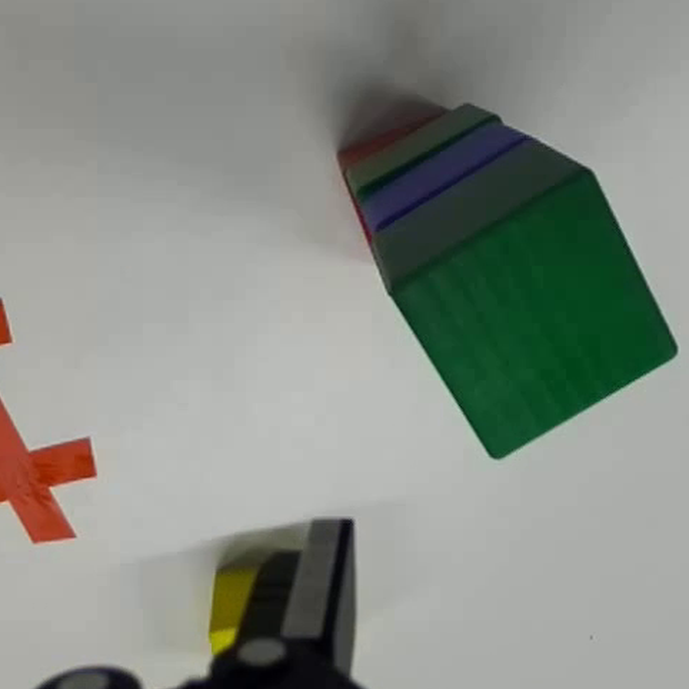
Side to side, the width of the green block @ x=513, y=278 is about 4.8 cm.
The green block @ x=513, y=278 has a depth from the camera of 20.8 cm.
